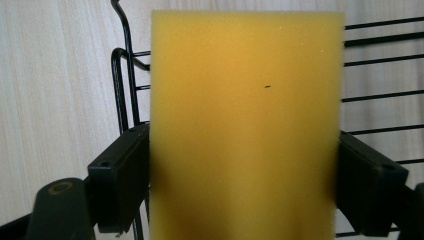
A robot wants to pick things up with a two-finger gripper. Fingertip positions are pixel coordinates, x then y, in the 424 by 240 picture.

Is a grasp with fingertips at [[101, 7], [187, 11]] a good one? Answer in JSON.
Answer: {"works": false, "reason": "slips"}

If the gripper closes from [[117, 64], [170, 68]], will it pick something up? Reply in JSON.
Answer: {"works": true}

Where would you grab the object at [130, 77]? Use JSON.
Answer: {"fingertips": [[110, 61], [177, 72]]}

